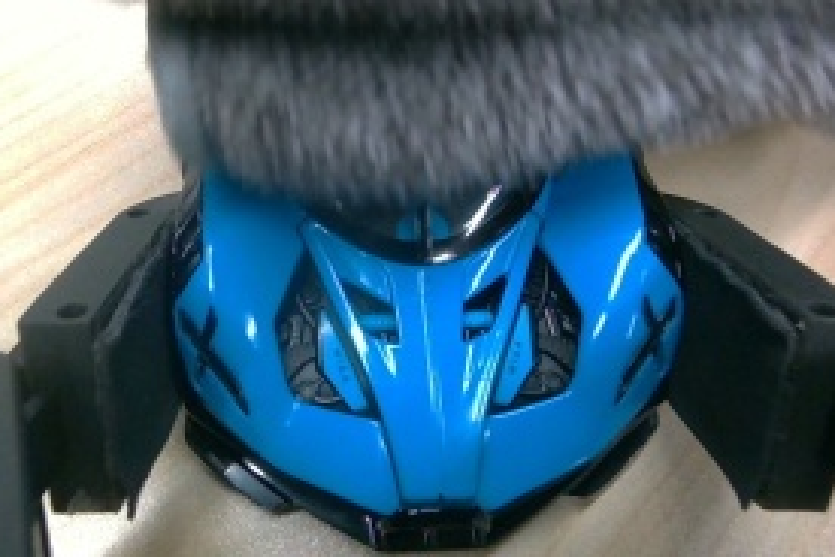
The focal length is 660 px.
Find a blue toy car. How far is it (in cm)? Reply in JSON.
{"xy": [428, 346], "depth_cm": 7.3}
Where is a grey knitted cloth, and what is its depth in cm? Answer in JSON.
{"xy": [464, 7], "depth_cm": 6.6}
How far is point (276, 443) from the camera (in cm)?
7.2
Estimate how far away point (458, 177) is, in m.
0.070
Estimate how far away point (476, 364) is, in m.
0.072
